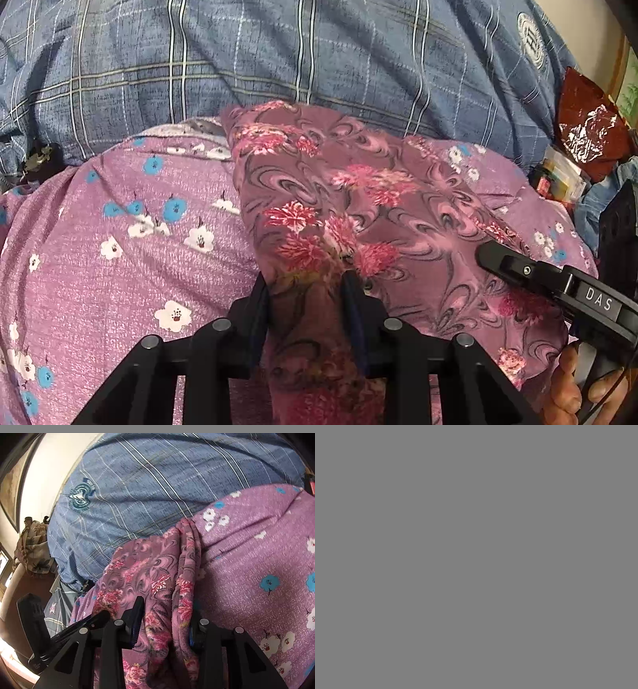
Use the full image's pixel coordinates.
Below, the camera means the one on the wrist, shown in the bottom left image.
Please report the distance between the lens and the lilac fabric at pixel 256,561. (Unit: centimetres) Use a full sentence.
From where the picture was taken, the lilac fabric at pixel 256,561 is about 11.3 cm away.
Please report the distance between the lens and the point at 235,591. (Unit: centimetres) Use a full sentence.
From where the picture was taken, the point at 235,591 is about 11.5 cm away.
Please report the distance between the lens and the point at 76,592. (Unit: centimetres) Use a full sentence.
From where the picture was taken, the point at 76,592 is about 49.9 cm away.
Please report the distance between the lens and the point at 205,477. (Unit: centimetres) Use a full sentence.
From where the picture was taken, the point at 205,477 is about 18.0 cm away.
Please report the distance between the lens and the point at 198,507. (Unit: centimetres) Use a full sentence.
From where the picture was taken, the point at 198,507 is about 22.3 cm away.
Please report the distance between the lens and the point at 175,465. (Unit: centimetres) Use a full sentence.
From where the picture was taken, the point at 175,465 is about 18.2 cm away.
